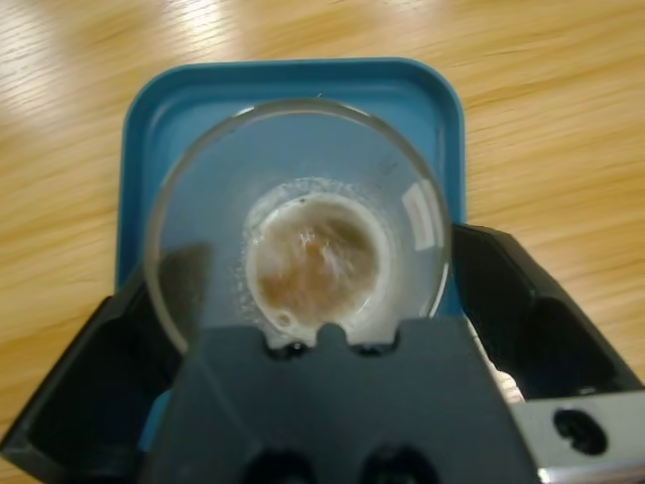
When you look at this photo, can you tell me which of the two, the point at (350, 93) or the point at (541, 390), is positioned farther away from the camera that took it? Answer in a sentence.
The point at (350, 93) sits farther back.
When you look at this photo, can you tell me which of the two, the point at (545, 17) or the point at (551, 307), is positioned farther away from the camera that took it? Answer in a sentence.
The point at (545, 17) sits farther back.
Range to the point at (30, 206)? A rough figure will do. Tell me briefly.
170 mm or so.
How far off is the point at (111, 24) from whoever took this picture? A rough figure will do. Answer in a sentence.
I'd say 172 mm.
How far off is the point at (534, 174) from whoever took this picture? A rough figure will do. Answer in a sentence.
The point at (534, 174) sits about 151 mm away.
